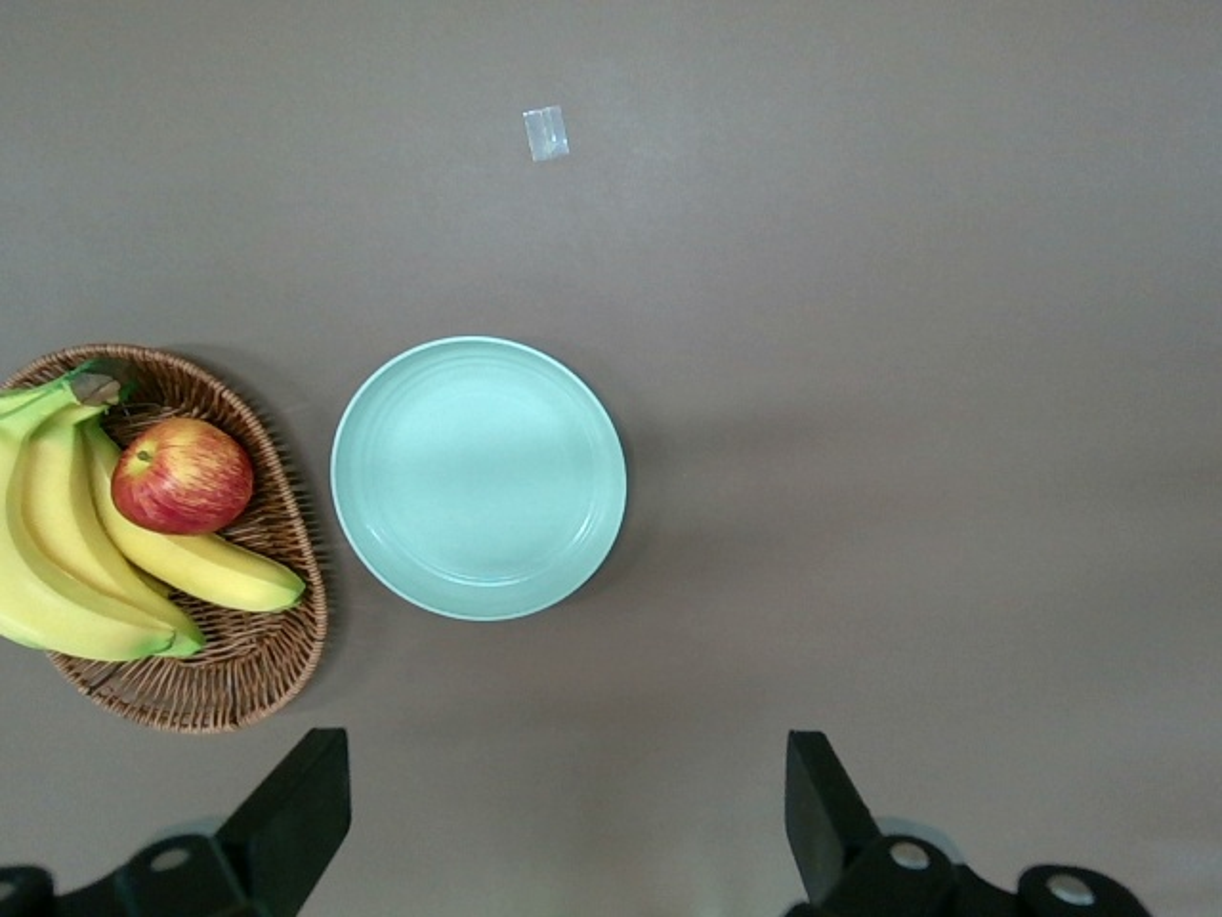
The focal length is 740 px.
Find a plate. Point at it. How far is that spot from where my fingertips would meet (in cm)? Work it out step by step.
Where the fingertips would meet: at (570, 746), depth ≈ 16.4 cm
Plate: at (482, 476), depth ≈ 51.8 cm
Forward = object depth - fingertip depth = 51.8 - 16.4 = 35.4 cm
Right of the fingertips ≈ -8.4 cm
Down from the fingertips ≈ -5.5 cm
Distance = √(forward² + right² + down²) = √(35.4² + (-8.4)² + (-5.5)²) = 36.8 cm
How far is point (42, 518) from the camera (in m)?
0.44
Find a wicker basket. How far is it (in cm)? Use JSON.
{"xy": [256, 660], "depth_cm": 54.2}
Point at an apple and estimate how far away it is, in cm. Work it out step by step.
Location: (184, 476)
Edge pixels: (182, 417), (182, 533)
Span in the image = 533 - 417 = 116 px
Physical span ≈ 7.3 cm
Depth = focal length · physical span / span in the image = 740 · 7.3 / 116 = 46.6 cm
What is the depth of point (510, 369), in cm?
50.0
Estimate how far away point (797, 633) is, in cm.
55.2
